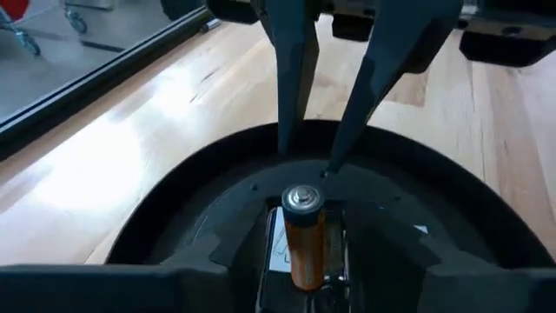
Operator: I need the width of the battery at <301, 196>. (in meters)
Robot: 0.014 m
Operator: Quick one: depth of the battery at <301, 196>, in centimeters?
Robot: 9.4 cm
